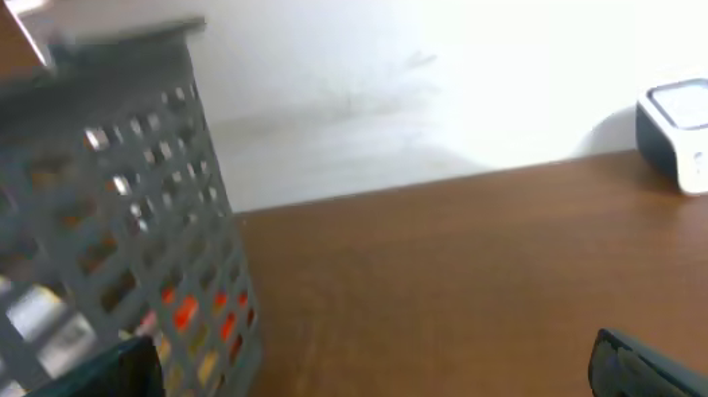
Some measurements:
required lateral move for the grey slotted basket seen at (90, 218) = left
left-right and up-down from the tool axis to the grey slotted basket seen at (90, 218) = left 0.138 metres and down 0.026 metres
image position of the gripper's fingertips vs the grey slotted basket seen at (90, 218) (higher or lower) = lower
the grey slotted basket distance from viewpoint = 0.208 metres
